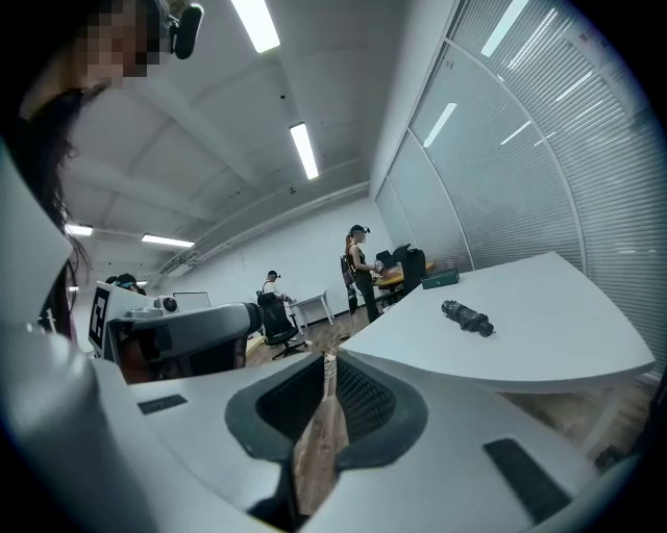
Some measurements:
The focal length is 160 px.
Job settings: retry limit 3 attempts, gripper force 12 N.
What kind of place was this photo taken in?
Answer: An indoor office or workspace
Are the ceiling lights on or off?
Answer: On
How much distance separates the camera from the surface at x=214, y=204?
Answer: ~295 centimeters.
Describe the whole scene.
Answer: A wide fisheye view shows a room with white walls, a wood-look floor and a glass partition with blinds on the right. A white table near the camera holds a dark, bundled-up item and a dark green box. Several people wearing headgear are around the room, with desks and black office chairs further back.
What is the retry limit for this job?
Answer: 3 attempts
